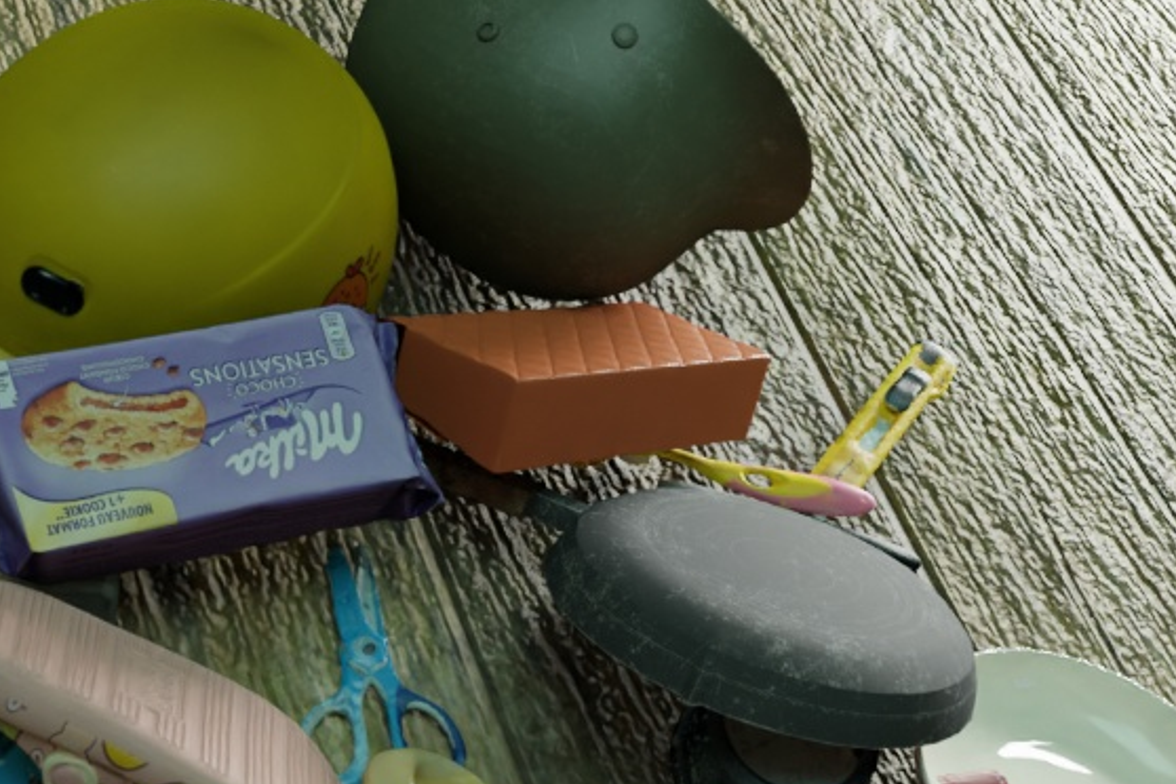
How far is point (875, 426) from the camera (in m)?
1.008
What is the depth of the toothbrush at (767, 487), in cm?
97.5
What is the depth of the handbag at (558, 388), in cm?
93.0
